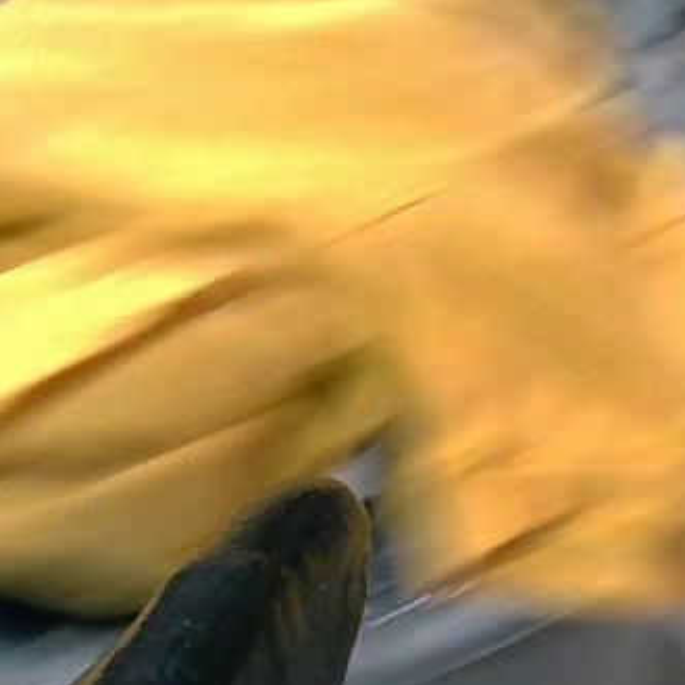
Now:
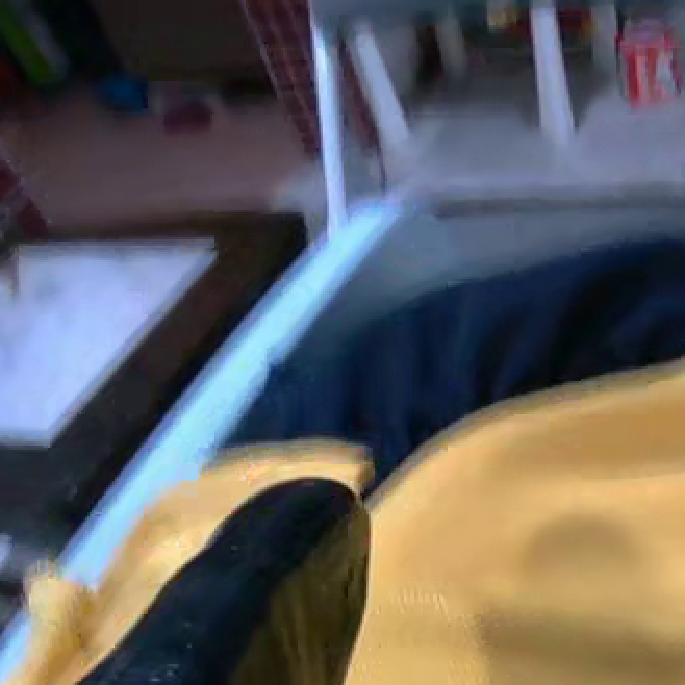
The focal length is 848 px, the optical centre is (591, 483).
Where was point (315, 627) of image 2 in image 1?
on the gripper
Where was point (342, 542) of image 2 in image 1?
on the gripper
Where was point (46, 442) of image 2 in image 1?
out of view
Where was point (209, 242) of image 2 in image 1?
out of view
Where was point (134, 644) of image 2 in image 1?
on the gripper
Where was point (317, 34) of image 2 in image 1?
out of view
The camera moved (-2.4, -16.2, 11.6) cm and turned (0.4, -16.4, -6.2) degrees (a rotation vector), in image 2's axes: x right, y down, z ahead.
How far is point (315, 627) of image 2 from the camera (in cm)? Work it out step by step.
In image 1: it moves with the camera, so can't triangulate
Depth ~ 8.6 cm
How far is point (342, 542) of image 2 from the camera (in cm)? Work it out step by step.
In image 1: it moves with the camera, so can't triangulate
Depth ~ 9.5 cm
